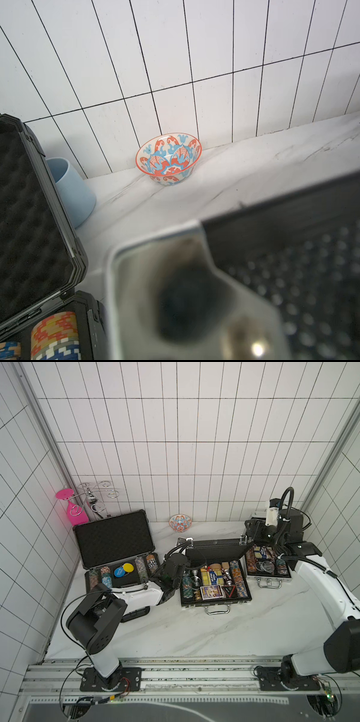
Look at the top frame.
The segment joining the bowl near (167,160) and point (339,112) has a length of forty-one centimetres.
Measured point to point, the mug near (73,189) and point (246,26) are thirty-nine centimetres apart.
Straight-line distance, point (298,54) to point (323,130): fourteen centimetres.
The depth of the mug near (73,189) is thirty-three centimetres.
Checking point (7,71) against point (339,112), the farther from the camera turns out to be point (339,112).
Going straight from point (157,71) to point (132,62) covers four centimetres.
